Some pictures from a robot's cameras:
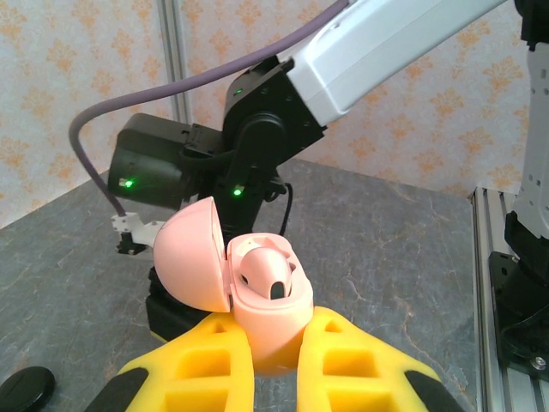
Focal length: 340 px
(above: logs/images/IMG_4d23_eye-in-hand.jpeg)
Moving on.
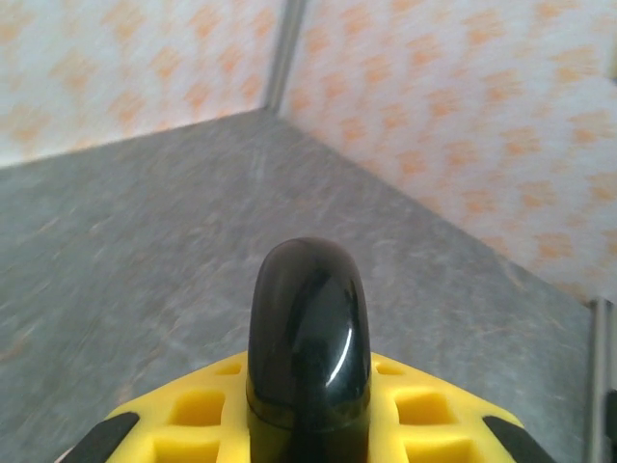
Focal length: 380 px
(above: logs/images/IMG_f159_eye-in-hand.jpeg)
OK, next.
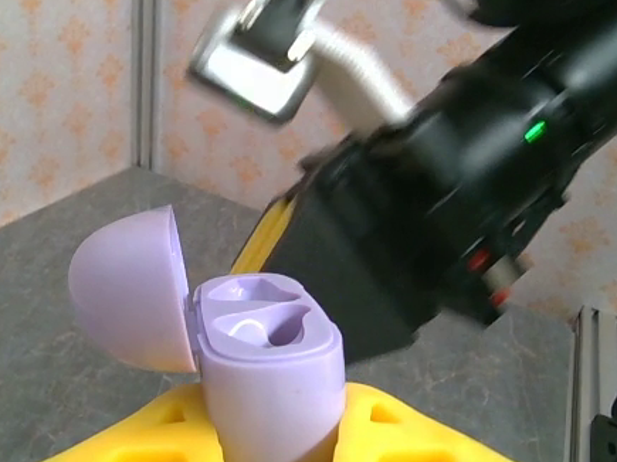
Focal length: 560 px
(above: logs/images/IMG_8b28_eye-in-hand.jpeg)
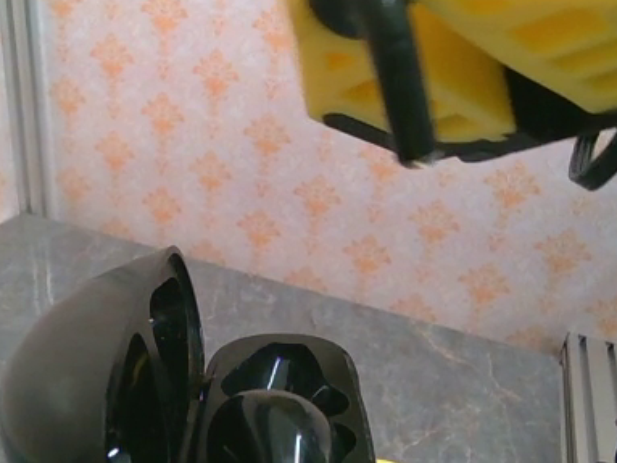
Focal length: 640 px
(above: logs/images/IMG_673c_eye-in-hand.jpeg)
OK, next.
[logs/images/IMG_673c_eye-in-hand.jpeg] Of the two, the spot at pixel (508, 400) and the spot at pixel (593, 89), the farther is the spot at pixel (508, 400).
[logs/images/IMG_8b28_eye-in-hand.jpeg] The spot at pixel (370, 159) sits 17.6 centimetres from the camera.
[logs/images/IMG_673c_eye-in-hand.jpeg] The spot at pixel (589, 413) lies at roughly 60.8 centimetres from the camera.
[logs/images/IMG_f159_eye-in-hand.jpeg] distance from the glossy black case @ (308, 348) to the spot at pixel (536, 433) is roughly 45.4 centimetres
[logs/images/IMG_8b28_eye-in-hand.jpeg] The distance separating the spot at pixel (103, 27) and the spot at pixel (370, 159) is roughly 75.5 centimetres.
